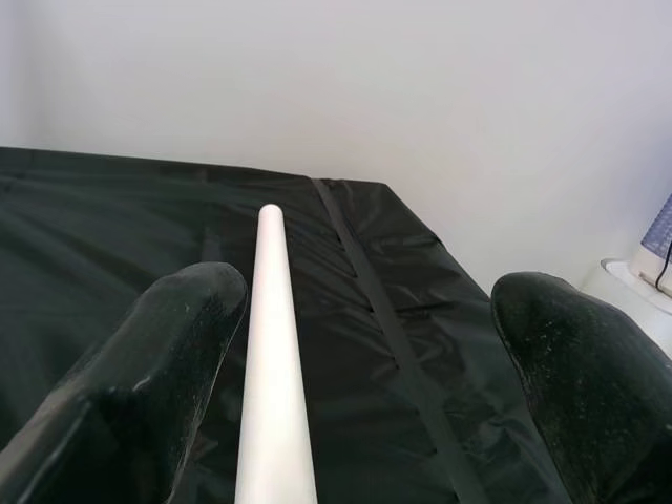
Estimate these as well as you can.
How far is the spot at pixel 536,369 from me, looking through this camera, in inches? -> 3.2 in
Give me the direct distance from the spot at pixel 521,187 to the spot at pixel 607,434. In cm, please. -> 79.4 cm
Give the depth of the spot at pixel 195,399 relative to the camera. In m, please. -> 0.073 m
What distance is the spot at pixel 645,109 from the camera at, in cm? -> 79.1 cm
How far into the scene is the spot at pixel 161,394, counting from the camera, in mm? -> 60 mm
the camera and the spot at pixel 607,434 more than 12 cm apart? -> nope
